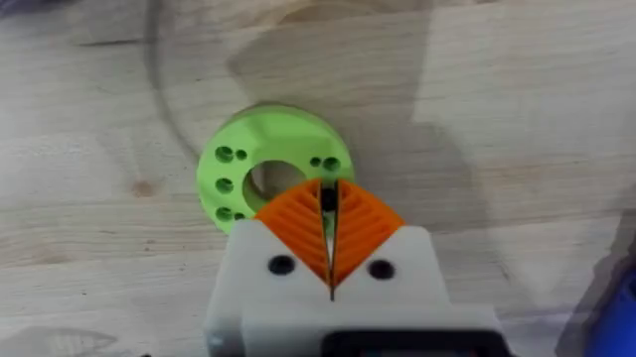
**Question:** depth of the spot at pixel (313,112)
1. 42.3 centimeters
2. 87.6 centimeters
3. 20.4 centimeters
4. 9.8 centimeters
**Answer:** 3. 20.4 centimeters

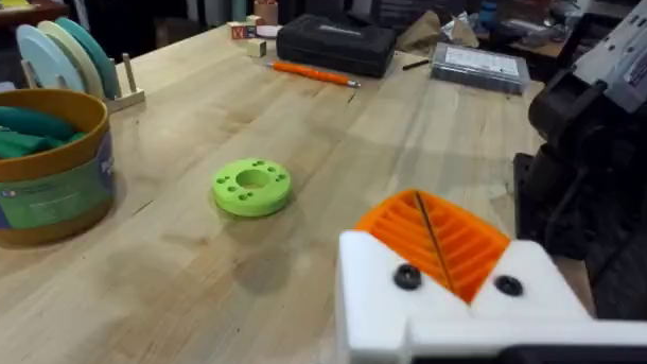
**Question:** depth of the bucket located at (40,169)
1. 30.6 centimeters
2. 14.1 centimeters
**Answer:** 1. 30.6 centimeters

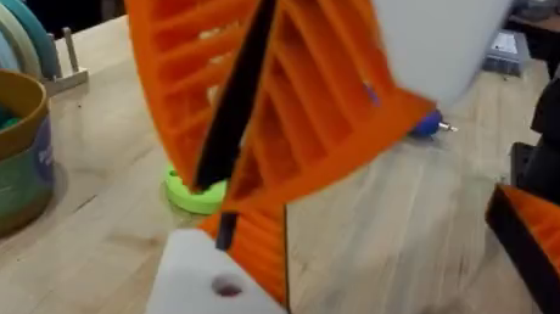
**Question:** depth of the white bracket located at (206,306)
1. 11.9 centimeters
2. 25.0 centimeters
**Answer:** 1. 11.9 centimeters

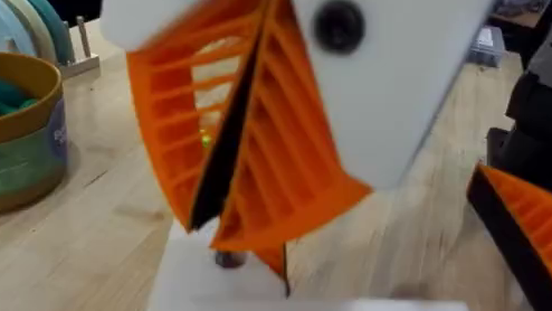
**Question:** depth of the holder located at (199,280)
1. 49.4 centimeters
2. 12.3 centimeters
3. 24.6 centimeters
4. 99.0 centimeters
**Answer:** 2. 12.3 centimeters

